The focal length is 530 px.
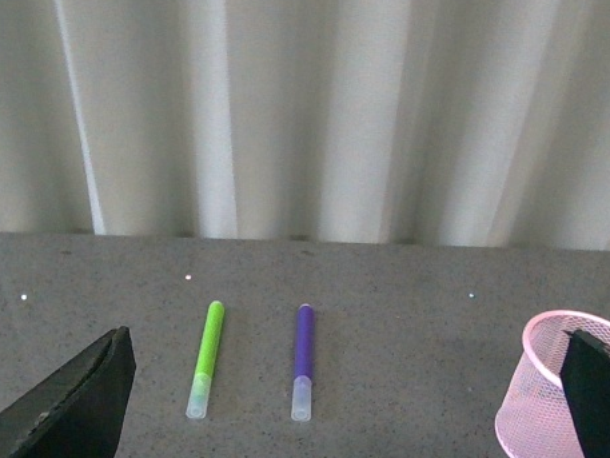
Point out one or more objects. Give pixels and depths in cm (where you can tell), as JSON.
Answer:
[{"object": "cup", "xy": [529, 419]}, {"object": "purple pen", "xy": [303, 361], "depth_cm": 47.0}]

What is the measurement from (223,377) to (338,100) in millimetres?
310

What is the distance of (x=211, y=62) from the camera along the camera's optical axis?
544 millimetres

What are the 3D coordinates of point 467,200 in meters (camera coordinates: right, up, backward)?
(0.195, 0.033, -0.642)

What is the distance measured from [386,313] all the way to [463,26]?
0.31 metres

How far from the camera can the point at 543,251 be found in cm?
67.1

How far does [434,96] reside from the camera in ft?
1.98

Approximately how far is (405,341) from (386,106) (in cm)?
24.3

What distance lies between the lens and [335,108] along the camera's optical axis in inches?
22.94

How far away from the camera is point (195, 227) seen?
67.8 cm

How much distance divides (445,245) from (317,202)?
0.576 ft

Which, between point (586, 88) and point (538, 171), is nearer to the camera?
point (586, 88)

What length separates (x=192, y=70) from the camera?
563 mm

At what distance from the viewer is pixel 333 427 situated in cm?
42.2

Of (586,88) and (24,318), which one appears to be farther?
(586,88)

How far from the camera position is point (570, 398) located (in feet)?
0.32

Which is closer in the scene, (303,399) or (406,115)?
(303,399)

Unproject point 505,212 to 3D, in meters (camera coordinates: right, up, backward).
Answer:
(0.245, 0.019, -0.654)
